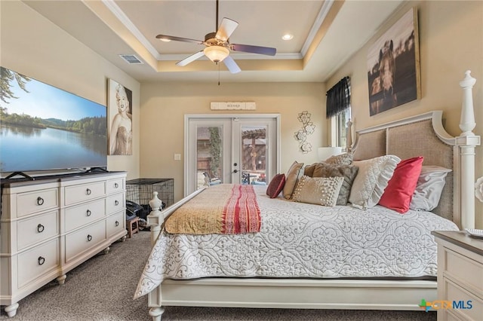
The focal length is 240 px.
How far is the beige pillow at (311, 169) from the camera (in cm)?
244.3
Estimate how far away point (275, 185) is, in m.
2.44
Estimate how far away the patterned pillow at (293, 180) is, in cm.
240.0
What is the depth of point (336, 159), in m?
2.39
